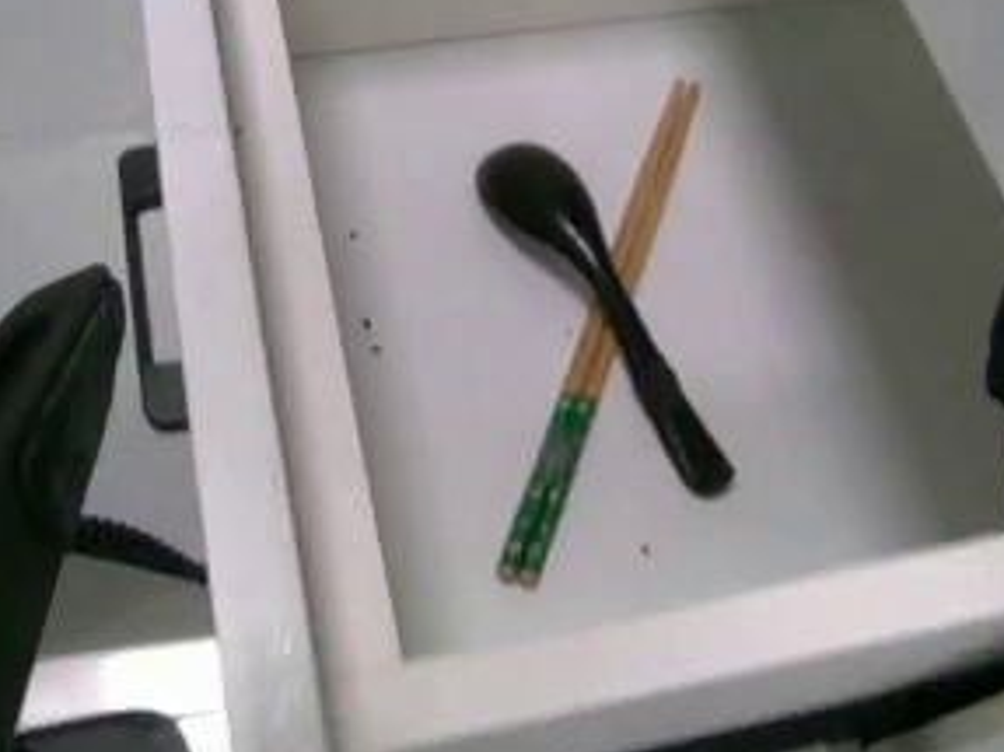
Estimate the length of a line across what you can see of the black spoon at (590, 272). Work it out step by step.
Physical size ≈ 15.5 cm
Opposite edges: (500, 147), (733, 471)
Size in the image = √((733 - 500)² + (471 - 147)²) = 399 px
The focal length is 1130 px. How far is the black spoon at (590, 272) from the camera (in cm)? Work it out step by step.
Distance from the camera = focal length × physical size / size in the image = 1130 × 15.5 / 399 = 43.9 cm
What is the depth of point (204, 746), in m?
0.488
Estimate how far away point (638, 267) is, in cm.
44.0
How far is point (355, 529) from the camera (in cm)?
26.0
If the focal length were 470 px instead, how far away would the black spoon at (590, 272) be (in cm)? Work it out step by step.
Distance from the camera = focal length × physical size / size in the image = 470 × 15.5 / 399 = 18.3 cm
